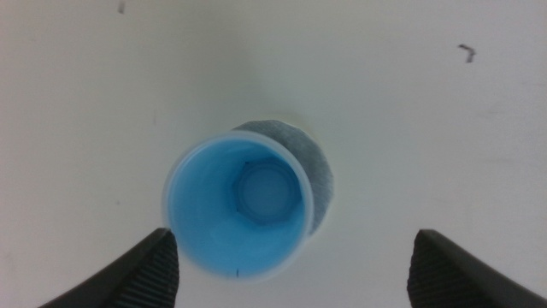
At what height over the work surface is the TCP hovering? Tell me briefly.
I'd estimate 130 millimetres.

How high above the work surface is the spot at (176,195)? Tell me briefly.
Its height is 78 millimetres.

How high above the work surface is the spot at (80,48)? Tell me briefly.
It's 0 millimetres up.

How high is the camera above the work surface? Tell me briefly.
The camera is at 247 millimetres.

